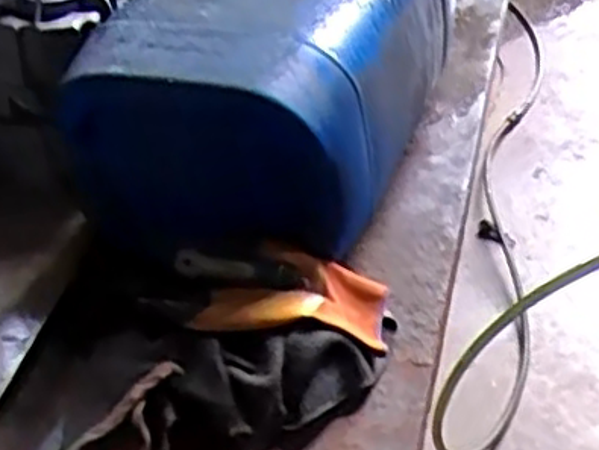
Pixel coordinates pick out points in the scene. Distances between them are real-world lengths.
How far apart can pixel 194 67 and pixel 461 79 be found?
0.485 m

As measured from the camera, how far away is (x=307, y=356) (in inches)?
29.41

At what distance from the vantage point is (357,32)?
0.835m

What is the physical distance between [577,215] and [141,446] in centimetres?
105.4

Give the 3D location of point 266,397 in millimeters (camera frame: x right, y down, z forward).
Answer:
(-26, 135, 732)

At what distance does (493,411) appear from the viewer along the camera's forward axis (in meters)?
1.300

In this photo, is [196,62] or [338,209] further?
[338,209]

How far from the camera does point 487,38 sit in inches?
48.56

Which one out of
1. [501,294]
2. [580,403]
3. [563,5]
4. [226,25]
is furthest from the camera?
[563,5]

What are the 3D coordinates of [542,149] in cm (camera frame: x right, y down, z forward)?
(44.6, -13.9, 169.3)

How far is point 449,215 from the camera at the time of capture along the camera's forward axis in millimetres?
948

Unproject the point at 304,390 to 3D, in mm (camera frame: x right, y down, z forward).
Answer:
(4, 132, 747)

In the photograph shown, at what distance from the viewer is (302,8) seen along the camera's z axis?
0.808m

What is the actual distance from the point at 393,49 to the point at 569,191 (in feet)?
2.697

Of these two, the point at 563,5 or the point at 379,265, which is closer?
the point at 379,265

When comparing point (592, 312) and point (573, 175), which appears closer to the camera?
point (592, 312)

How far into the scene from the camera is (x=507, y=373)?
131.4 centimetres

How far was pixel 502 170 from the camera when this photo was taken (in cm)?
164.2

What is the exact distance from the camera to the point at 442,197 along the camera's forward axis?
0.973m

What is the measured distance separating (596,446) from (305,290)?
604mm

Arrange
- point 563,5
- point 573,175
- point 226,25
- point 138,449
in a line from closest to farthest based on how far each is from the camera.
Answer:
point 138,449, point 226,25, point 573,175, point 563,5

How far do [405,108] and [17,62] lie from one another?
38.8 cm

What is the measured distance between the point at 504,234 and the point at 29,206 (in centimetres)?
85.0
